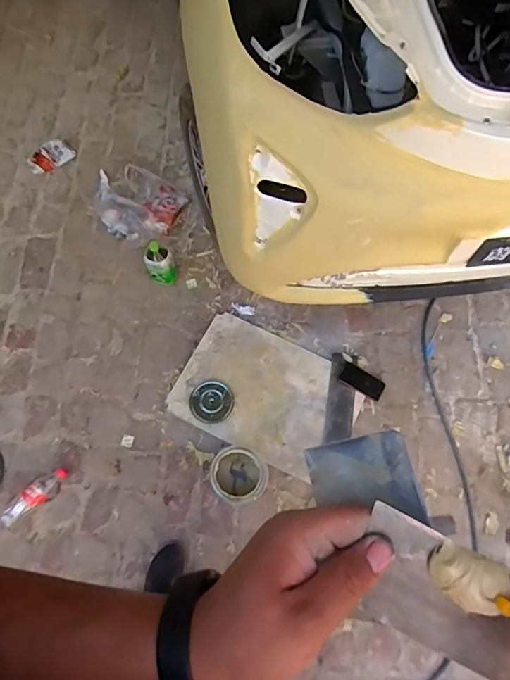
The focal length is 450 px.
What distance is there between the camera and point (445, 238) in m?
1.054

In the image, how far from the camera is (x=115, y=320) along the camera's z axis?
1613 mm

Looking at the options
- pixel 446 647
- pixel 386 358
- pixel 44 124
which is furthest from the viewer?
pixel 44 124

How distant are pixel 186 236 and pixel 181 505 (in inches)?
37.86

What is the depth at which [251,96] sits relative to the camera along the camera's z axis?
0.892 m

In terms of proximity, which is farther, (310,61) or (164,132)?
(164,132)

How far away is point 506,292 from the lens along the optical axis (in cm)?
165.2

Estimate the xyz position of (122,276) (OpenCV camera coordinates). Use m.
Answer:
(-0.484, -0.231, 1.653)

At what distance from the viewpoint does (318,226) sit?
102.8cm

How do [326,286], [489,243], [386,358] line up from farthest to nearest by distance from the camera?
[386,358]
[326,286]
[489,243]

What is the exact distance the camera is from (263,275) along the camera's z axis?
1255 mm

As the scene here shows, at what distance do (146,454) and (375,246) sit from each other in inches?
37.23

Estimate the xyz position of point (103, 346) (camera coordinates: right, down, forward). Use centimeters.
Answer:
(-53.0, 2.3, 157.3)

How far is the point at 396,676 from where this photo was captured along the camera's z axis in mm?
1239

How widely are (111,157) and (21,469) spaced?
1.247m

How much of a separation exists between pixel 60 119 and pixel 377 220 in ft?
5.036

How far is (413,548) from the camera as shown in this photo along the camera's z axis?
275mm

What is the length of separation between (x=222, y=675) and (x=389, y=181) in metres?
0.903

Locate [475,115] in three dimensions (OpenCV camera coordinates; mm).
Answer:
(422, -430, 864)

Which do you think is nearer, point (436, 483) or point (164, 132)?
point (436, 483)

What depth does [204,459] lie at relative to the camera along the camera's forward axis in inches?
56.89

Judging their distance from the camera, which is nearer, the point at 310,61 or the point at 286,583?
the point at 286,583

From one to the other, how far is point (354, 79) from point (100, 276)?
3.553 feet
